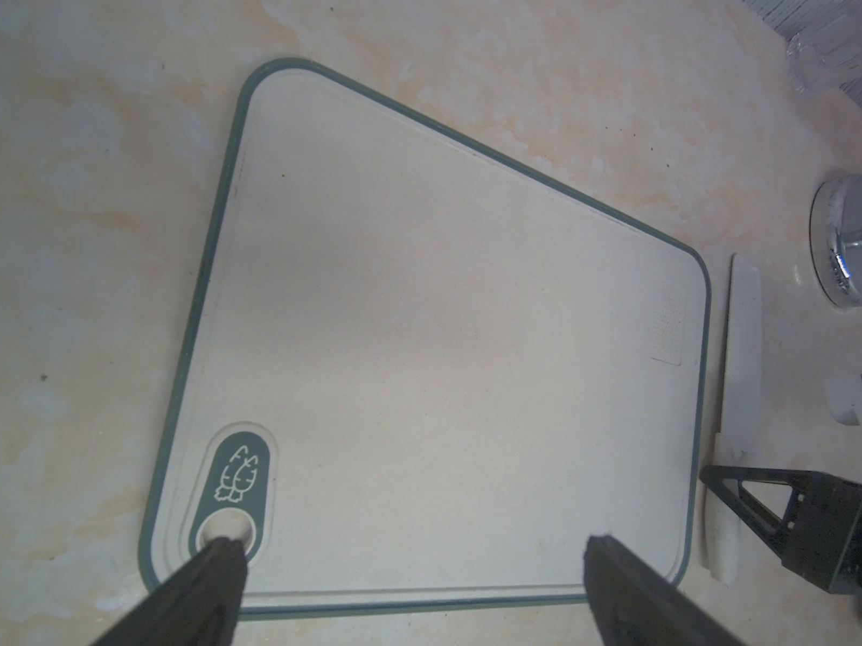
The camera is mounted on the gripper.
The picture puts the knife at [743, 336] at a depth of 365 mm.
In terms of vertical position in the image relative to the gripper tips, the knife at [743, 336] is further up.
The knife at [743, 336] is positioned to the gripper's right.
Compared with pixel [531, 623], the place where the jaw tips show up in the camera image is higher.
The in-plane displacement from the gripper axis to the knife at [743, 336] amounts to 352 mm right and 81 mm down.
